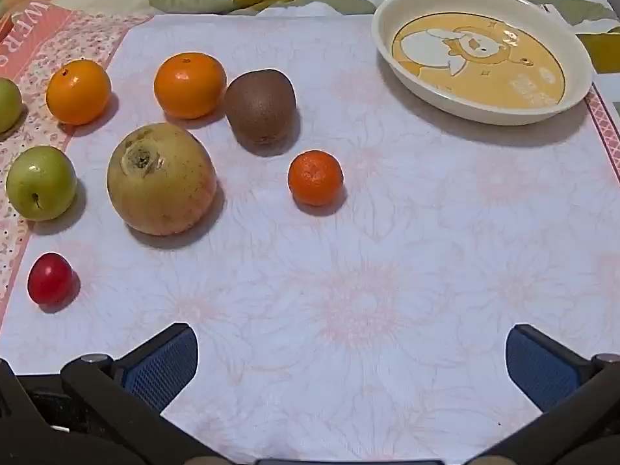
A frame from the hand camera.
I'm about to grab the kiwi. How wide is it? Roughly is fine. Around 5 centimeters, I'd say.
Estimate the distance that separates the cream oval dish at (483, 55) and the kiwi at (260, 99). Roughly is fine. It comes to 22 centimeters.
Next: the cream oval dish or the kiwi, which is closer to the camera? The kiwi is nearer the lens.
